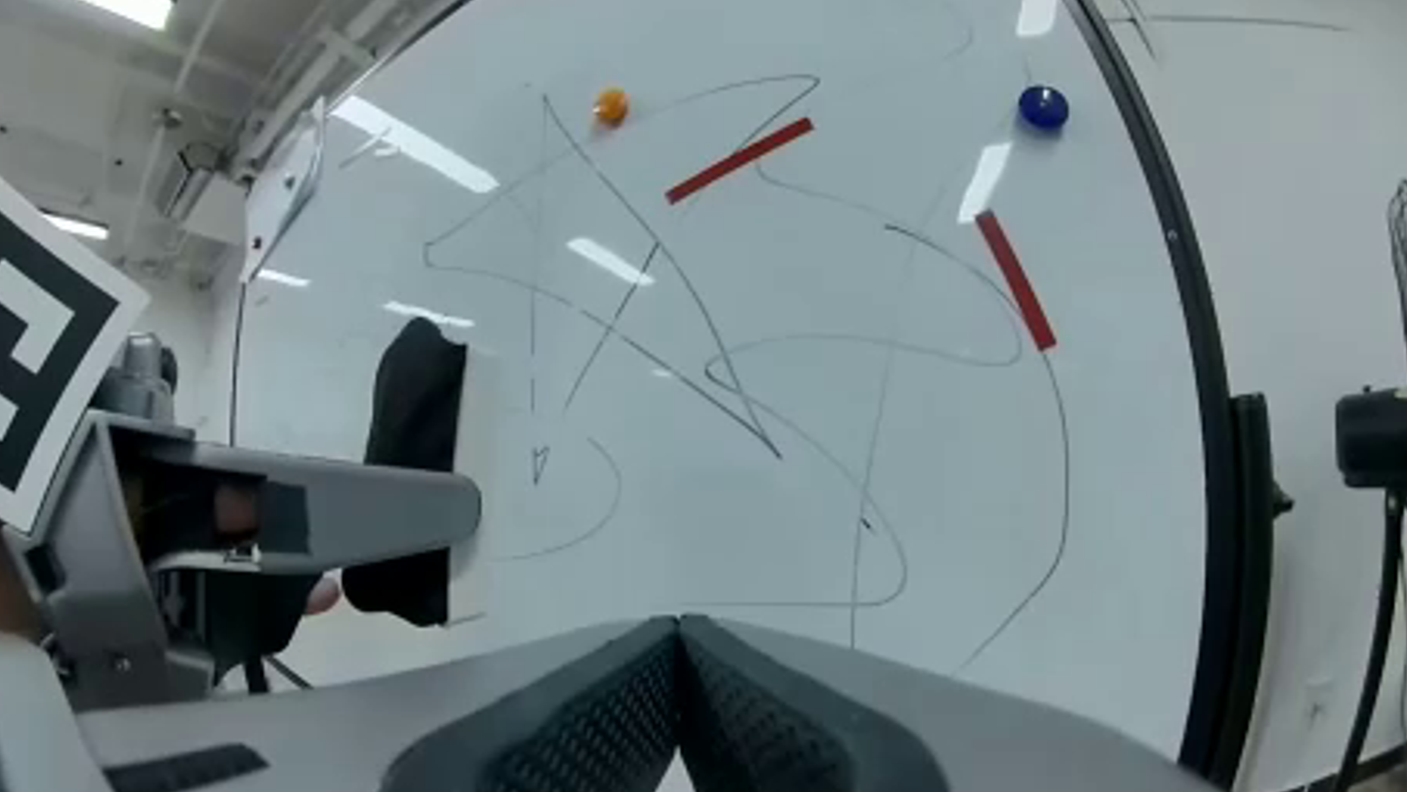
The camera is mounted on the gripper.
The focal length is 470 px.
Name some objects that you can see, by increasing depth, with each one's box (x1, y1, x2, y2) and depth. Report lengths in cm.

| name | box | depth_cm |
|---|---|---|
| blue round magnet | [1019, 84, 1068, 130] | 20.2 |
| fluorescent ceiling light | [957, 143, 1009, 224] | 22.4 |
| fluorescent ceiling light | [329, 96, 500, 193] | 50.0 |

